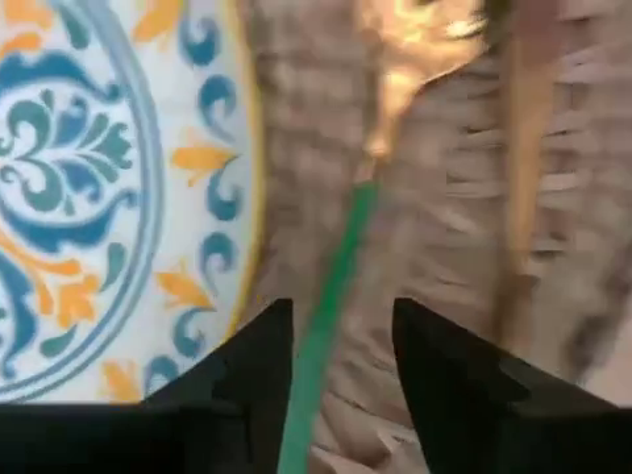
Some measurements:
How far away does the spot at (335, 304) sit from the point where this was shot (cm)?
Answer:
around 13.3 centimeters
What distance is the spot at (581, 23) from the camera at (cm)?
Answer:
around 11.7 centimeters
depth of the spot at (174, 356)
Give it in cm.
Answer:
around 12.9 centimeters
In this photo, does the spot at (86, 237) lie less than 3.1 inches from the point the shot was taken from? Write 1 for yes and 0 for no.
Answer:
0
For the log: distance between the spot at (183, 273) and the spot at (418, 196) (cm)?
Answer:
around 7.3 centimeters
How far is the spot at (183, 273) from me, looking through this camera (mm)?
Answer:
around 125 millimeters
